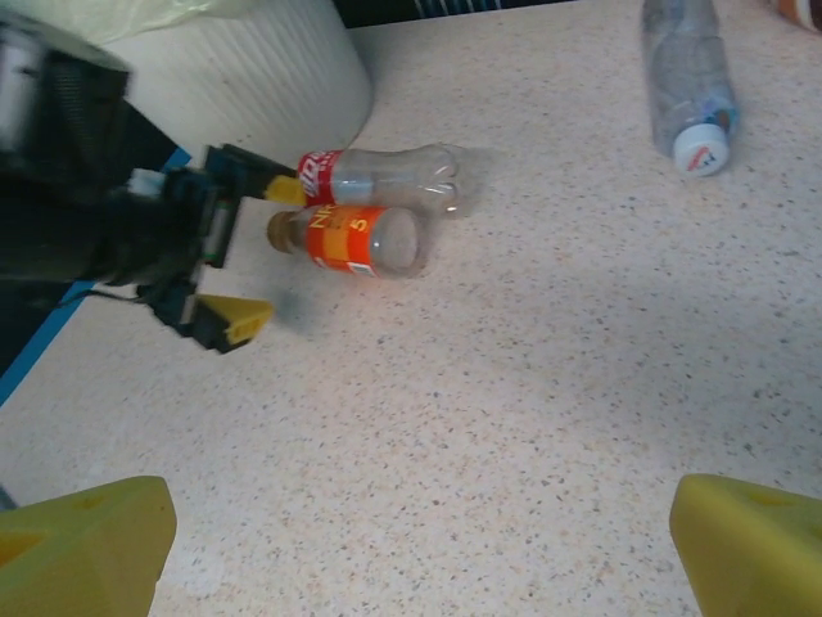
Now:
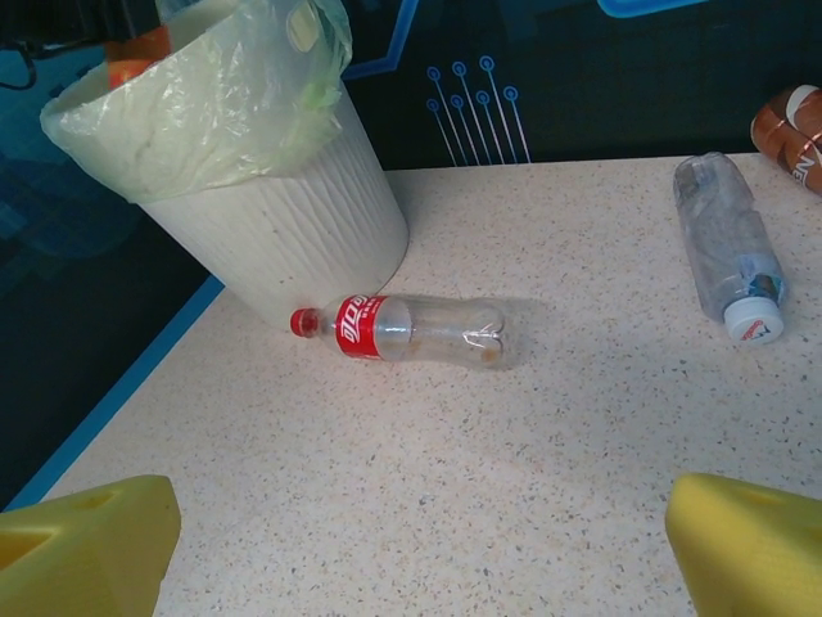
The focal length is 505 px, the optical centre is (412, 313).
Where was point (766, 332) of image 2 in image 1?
[711, 160]
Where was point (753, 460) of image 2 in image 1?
[685, 283]
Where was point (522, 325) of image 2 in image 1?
[481, 175]
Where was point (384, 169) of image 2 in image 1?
[348, 25]
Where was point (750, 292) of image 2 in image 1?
[701, 121]
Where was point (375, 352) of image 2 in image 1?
[334, 203]
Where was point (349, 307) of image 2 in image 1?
[308, 162]
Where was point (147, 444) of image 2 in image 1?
[124, 311]
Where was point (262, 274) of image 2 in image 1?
[219, 132]
